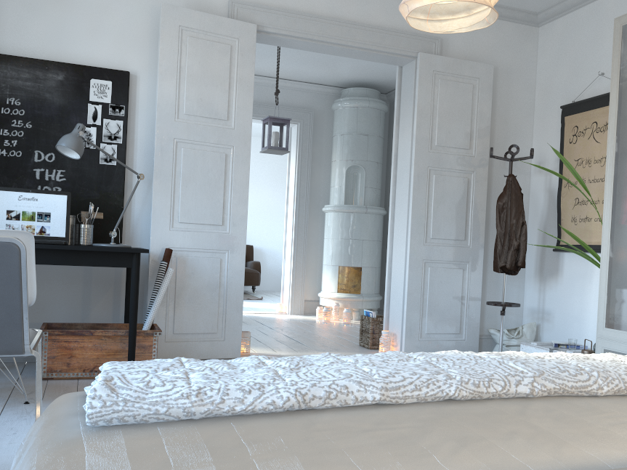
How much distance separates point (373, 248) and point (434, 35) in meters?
3.01

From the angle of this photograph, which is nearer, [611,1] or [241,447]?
[241,447]

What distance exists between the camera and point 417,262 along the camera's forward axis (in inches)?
194

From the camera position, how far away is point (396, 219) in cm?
518

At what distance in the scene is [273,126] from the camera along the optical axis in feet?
19.9

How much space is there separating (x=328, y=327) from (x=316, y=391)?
19.0 feet

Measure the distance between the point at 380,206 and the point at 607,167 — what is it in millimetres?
4284

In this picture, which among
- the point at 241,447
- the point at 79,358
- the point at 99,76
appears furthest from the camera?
the point at 99,76

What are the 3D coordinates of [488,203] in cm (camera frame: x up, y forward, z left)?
(25, 524, -143)

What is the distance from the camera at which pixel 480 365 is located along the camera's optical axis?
1.15 m

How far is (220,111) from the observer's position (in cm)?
442

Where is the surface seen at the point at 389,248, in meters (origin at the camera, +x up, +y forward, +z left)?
(-0.11, 5.25, -0.62)

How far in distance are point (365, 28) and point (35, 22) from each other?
2.26m

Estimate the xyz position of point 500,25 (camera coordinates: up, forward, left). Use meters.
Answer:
(1.70, 5.28, -1.52)

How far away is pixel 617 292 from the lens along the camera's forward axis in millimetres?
5780

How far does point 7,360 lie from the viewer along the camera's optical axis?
4053 mm

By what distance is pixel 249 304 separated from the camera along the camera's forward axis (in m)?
8.89

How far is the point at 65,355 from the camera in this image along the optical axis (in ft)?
11.9

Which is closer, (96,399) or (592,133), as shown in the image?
(96,399)

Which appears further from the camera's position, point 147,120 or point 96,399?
point 147,120

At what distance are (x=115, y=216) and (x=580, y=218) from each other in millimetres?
3318

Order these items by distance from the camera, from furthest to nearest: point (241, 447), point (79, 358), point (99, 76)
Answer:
point (99, 76)
point (79, 358)
point (241, 447)

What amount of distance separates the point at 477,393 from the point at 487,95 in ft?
14.6
